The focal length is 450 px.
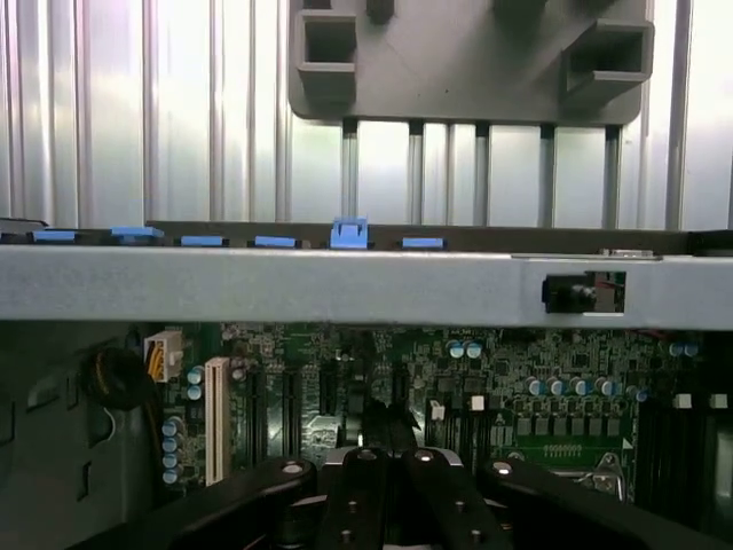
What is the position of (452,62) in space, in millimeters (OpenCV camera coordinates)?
(51, -127, 262)

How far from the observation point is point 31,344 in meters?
0.16

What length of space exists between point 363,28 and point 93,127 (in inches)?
6.67

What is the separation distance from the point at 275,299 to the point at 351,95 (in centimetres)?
18.7

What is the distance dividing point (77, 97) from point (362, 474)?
0.28 metres

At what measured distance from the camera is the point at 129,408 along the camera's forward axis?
0.20 m

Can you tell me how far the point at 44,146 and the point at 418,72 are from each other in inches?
8.85

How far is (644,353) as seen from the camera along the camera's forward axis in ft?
0.85

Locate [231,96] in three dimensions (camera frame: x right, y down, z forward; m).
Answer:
(-0.079, -0.108, 0.265)

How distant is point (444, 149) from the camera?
0.27 metres

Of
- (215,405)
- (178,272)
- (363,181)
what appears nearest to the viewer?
(178,272)

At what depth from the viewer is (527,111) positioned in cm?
26.5

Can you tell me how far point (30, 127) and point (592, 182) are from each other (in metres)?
0.34

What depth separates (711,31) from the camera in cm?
26.9

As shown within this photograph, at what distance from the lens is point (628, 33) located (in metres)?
0.23

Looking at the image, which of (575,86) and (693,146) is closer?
(575,86)

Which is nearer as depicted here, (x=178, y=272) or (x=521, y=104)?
(x=178, y=272)

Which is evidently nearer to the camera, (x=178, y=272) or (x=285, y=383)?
(x=178, y=272)

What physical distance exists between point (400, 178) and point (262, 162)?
8.2 cm

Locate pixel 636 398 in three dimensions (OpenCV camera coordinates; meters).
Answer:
(0.152, 0.066, 0.251)

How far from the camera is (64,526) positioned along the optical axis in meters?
0.18

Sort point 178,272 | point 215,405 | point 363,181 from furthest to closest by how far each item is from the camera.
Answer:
point 363,181 > point 215,405 > point 178,272

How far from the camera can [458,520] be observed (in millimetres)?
79
